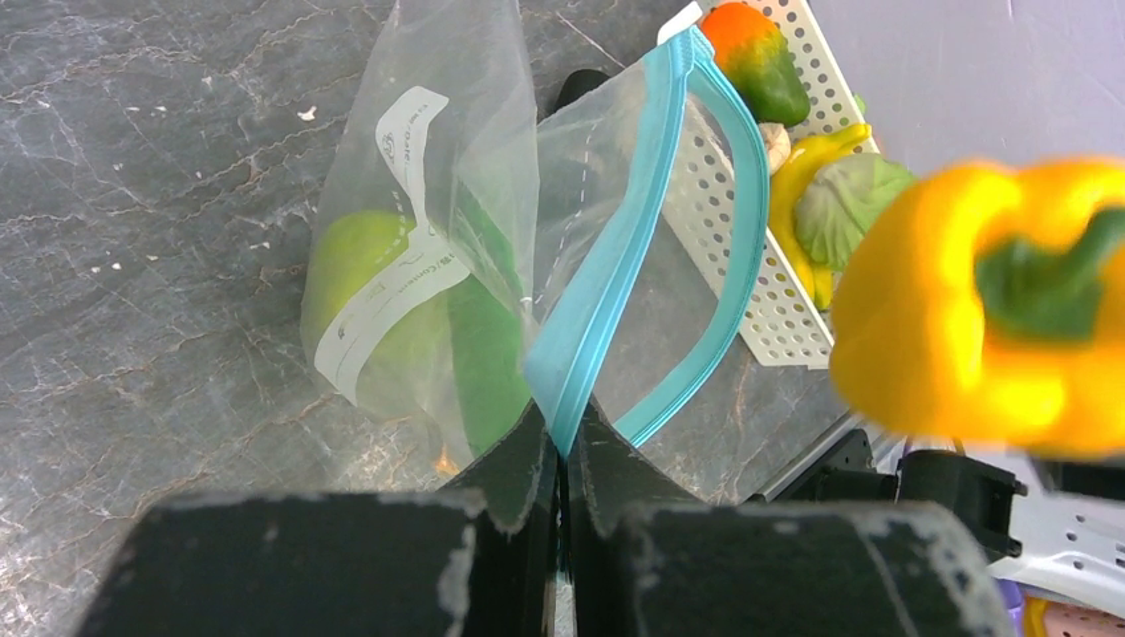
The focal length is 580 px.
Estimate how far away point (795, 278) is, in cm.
42.4
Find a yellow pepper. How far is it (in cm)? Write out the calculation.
Location: (978, 308)
Opposite edges: (977, 163), (977, 442)
Size in pixels = 442 - 163 = 279 px
True size ≈ 6.3 cm
Depth = focal length * true size / size in pixels = 580 * 6.3 / 279 = 13.1 cm
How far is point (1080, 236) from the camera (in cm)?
12.3
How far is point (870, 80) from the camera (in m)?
0.671
